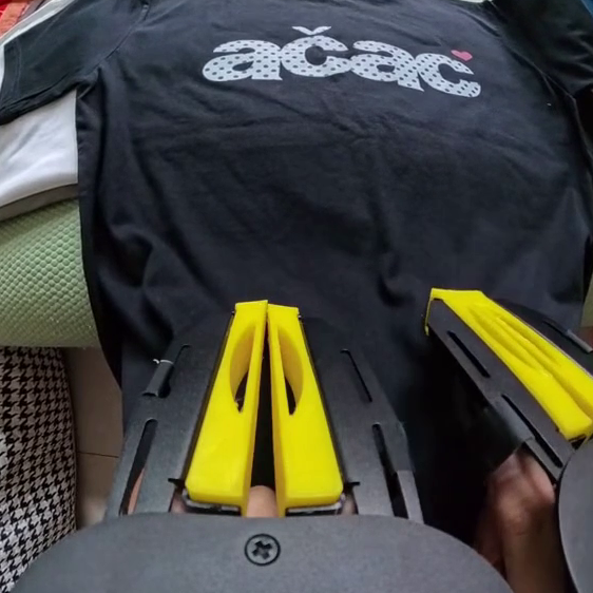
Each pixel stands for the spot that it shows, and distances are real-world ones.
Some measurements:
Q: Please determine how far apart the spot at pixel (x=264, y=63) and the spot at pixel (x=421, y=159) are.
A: 0.179 meters.
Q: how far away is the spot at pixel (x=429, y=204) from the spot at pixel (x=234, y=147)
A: 0.165 meters.
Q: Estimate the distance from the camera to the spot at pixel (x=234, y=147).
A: 0.226 meters.
